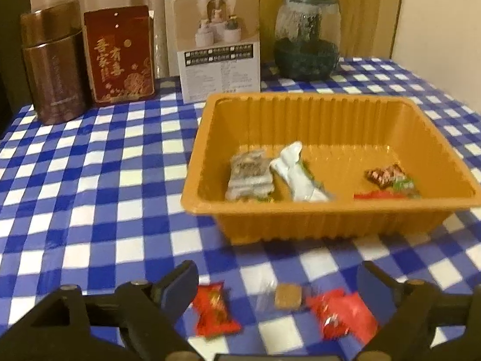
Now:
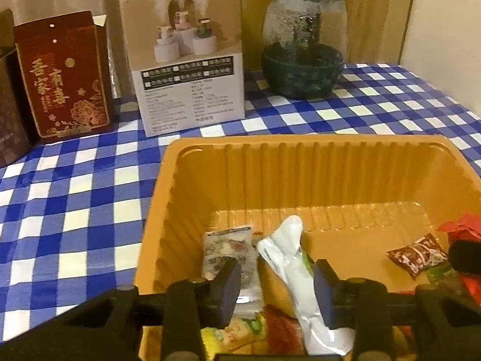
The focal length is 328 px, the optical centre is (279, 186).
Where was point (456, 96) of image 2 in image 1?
[435, 83]
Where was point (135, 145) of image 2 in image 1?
[175, 108]
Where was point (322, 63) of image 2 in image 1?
[321, 52]
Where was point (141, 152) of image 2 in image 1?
[180, 112]
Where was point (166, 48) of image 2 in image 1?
[203, 36]
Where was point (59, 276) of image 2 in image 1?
[120, 185]
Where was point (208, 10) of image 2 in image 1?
[235, 9]
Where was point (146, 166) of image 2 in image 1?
[185, 120]
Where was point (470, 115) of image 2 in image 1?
[446, 97]
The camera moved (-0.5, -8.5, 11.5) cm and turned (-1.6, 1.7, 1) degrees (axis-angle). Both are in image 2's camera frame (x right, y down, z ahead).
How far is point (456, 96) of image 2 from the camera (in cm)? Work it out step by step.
Match in image 1: (435, 83)
Lens distortion: too large to triangulate
Depth: about 53.8 cm
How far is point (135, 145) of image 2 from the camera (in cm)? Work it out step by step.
Match in image 1: (175, 108)
Lens distortion: too large to triangulate
Depth: about 37.5 cm
